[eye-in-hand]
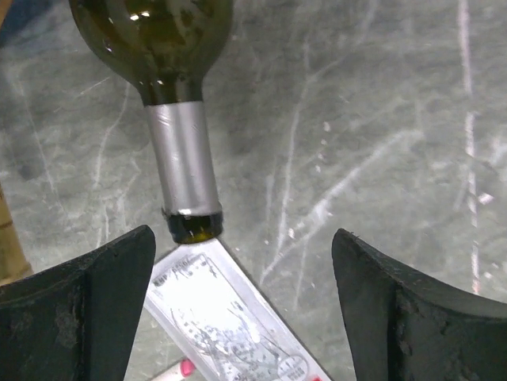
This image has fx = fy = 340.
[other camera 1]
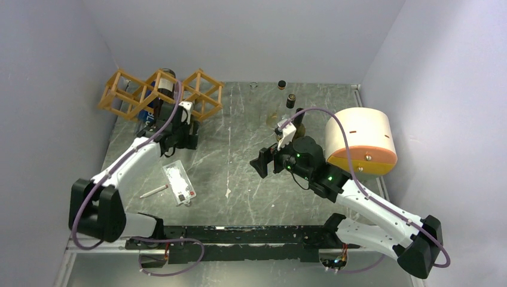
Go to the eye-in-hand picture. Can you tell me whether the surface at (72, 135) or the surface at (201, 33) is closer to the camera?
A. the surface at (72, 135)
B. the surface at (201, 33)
B
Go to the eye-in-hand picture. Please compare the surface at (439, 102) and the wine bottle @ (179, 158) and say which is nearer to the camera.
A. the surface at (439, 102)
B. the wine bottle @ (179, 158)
B
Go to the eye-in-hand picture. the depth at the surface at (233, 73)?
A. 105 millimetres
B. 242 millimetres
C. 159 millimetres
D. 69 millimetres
B
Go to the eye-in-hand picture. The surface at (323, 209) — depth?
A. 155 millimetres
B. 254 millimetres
B
